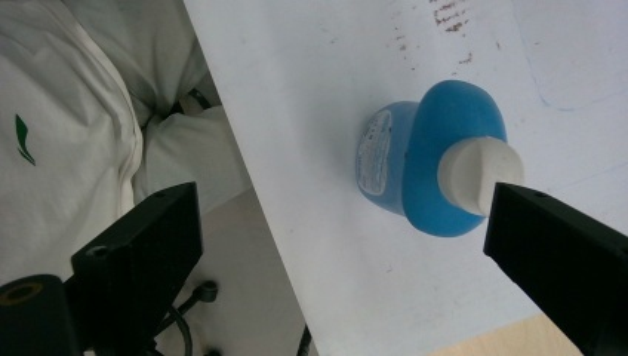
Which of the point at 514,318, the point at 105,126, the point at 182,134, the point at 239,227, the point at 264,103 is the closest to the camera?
the point at 264,103

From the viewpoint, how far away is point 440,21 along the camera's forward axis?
31.1cm

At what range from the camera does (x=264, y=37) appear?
0.31 m

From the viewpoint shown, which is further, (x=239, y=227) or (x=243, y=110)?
(x=239, y=227)

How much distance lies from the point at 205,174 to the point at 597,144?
1.542 ft

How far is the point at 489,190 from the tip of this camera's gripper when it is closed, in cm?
6.4

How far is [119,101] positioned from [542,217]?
446mm

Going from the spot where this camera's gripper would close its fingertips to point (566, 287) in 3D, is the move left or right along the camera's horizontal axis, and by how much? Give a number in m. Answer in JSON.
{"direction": "right", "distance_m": 0.048}

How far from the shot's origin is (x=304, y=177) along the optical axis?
32.3 cm

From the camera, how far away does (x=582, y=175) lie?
0.33 meters

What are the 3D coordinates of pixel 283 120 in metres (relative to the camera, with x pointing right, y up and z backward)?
(-0.029, 0.056, -0.317)

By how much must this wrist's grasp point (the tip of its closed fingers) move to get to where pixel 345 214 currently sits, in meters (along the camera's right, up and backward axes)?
(0.024, -0.031, -0.216)

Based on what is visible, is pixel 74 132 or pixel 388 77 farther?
pixel 74 132

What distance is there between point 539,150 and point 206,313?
40.74 inches

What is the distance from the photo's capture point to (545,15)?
31.4cm

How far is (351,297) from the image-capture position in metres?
0.34

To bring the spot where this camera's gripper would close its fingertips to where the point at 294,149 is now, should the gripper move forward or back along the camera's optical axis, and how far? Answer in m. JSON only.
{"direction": "forward", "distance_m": 0.208}

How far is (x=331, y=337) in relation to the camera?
1.120 feet

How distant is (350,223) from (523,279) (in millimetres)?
245

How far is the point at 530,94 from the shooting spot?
0.32m

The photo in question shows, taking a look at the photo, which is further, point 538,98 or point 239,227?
point 239,227

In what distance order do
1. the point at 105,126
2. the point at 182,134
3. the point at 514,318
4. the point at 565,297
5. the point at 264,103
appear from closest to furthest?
the point at 565,297, the point at 264,103, the point at 514,318, the point at 105,126, the point at 182,134

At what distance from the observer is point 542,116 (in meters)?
0.32

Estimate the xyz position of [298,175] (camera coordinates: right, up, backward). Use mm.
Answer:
(-15, 2, -323)

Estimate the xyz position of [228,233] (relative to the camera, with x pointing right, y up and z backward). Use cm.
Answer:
(-26.7, -17.7, -101.5)

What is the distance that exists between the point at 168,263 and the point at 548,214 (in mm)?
93

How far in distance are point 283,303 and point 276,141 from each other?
85.3cm
